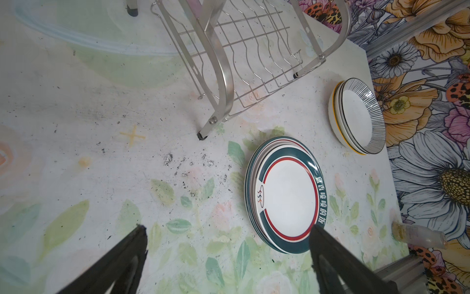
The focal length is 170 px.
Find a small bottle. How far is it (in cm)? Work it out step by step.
Position in the image: (412, 234)
Opposite edges: (417, 245), (421, 226)
Size in pixels = sqrt((421 - 417)^2 + (245 - 226)^2) = 19 px
Real size ≈ 5.1 cm
Distance from the camera = focal length * real size / size in pixels = 170 * 5.1 / 19 = 45.6 cm
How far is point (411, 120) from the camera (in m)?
0.587
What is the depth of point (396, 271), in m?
0.465
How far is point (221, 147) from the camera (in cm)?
30.3
